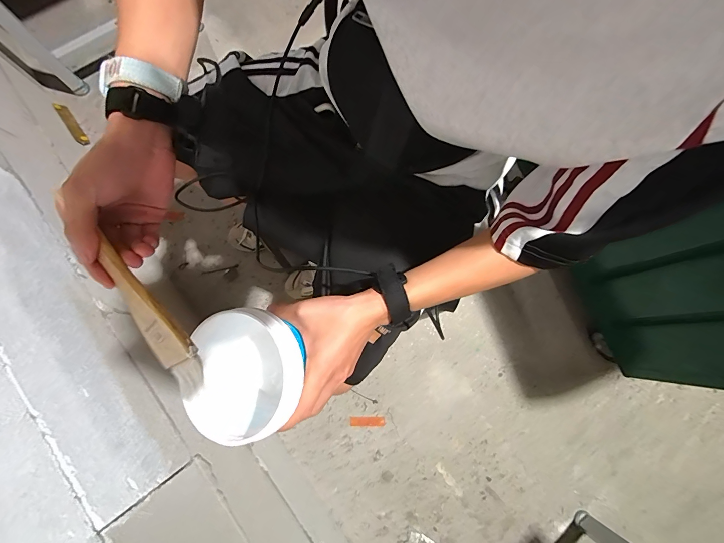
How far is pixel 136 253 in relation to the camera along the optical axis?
27.6 centimetres

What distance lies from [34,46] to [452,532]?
196.1 centimetres

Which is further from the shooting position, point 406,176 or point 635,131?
point 406,176

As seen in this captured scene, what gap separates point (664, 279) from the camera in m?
0.66

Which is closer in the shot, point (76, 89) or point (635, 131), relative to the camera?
point (635, 131)

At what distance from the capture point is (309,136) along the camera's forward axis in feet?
1.55

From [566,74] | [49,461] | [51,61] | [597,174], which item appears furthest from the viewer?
[51,61]

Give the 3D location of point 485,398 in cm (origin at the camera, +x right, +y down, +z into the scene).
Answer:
(32.6, 33.4, 87.4)

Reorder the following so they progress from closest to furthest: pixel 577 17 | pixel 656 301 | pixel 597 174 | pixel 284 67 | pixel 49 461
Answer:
pixel 577 17
pixel 597 174
pixel 49 461
pixel 284 67
pixel 656 301

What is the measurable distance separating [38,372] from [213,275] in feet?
1.94

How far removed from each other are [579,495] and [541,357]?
0.32 metres

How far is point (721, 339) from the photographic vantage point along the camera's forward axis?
643 millimetres

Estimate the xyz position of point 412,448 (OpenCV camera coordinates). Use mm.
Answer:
(129, 453, 854)

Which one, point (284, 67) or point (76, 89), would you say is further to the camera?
point (76, 89)

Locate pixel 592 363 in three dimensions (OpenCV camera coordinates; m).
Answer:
(0.612, 0.246, 0.884)

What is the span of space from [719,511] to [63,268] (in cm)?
143.7

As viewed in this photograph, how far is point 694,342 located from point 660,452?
326 millimetres

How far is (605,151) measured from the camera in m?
0.22

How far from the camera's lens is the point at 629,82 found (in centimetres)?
20.2

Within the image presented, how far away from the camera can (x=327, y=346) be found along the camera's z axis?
1.090 ft

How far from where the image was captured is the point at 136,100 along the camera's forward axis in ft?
0.90

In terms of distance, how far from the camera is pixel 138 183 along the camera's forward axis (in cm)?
28.4

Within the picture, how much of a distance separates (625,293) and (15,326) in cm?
102.4
